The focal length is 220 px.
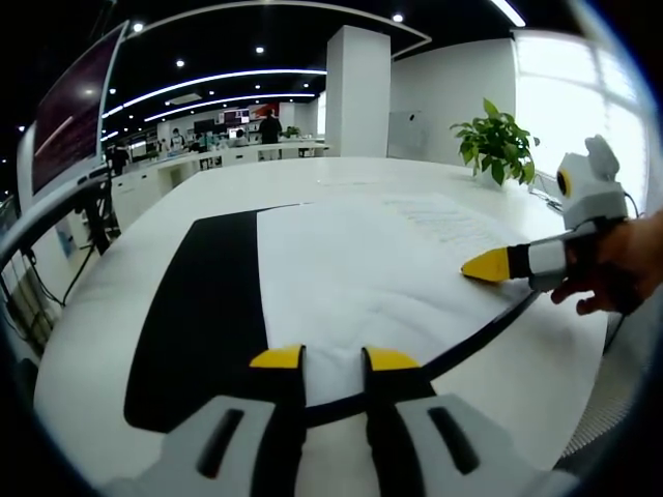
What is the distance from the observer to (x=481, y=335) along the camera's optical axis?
12.3 cm

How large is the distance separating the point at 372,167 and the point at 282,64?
480.5 cm

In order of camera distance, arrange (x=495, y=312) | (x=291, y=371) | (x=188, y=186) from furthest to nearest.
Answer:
1. (x=188, y=186)
2. (x=495, y=312)
3. (x=291, y=371)

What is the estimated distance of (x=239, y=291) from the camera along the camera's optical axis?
0.168 m

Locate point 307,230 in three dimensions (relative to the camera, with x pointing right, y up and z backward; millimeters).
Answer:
(-32, 22, -263)

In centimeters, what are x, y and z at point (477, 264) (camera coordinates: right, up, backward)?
(12.4, -1.4, -16.0)

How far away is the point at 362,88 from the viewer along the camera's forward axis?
89.23 inches

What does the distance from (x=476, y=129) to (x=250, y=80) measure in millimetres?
6030

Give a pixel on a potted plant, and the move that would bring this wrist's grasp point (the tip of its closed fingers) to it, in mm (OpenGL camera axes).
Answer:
(498, 145), offset (618, 448, -463)

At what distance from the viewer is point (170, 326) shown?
125 mm

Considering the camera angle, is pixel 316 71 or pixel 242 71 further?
pixel 316 71

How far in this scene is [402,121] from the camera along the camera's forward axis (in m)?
3.007

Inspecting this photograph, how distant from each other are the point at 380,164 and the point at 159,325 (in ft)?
3.065

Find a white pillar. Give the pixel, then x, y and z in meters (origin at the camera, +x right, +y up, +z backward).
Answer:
(357, 88), at (0.310, 2.064, -2.252)

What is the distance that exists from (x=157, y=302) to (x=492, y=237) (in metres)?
0.398

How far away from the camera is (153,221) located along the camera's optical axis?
0.317 m

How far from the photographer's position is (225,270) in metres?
0.192

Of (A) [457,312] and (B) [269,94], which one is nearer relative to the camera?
(A) [457,312]

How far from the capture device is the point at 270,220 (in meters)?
0.296
